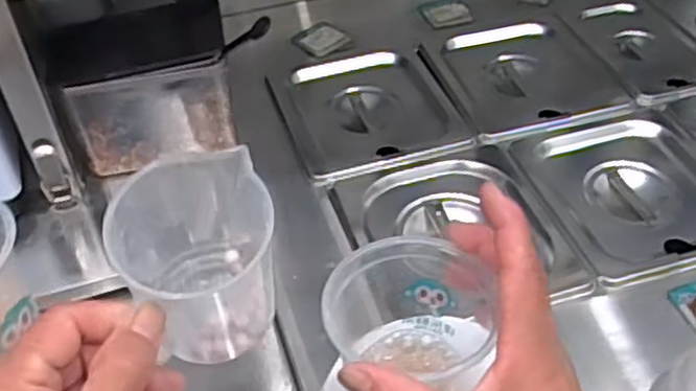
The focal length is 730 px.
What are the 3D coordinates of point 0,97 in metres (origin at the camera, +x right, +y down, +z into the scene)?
(-0.254, -0.071, 0.533)

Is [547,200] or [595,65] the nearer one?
[547,200]

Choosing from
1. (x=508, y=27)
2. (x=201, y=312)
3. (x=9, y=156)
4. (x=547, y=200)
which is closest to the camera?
(x=201, y=312)

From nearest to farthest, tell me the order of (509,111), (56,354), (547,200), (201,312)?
(56,354) → (201,312) → (547,200) → (509,111)

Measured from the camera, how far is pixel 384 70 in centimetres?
73.5

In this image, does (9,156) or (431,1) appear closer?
(9,156)

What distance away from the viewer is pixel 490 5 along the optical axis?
82.5 cm

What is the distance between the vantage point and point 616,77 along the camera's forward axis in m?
0.73

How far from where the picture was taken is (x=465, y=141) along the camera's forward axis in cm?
66.6

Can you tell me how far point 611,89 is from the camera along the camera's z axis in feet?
2.36

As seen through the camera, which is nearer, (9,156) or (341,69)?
(9,156)

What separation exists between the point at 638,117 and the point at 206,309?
48.3 cm

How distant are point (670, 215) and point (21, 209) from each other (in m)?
0.54

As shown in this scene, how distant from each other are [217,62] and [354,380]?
1.158ft

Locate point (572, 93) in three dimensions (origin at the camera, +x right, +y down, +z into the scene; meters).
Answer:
(0.221, -0.100, 0.718)

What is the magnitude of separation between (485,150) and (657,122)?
6.58 inches

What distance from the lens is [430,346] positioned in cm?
42.2

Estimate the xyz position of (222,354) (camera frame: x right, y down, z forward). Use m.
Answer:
(-0.065, 0.082, 0.377)

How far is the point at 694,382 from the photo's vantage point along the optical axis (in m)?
0.45

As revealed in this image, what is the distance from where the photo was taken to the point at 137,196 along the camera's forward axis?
375 mm

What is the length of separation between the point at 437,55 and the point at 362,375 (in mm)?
501

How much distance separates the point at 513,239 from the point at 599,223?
311 millimetres

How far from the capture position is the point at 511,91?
72.7 cm
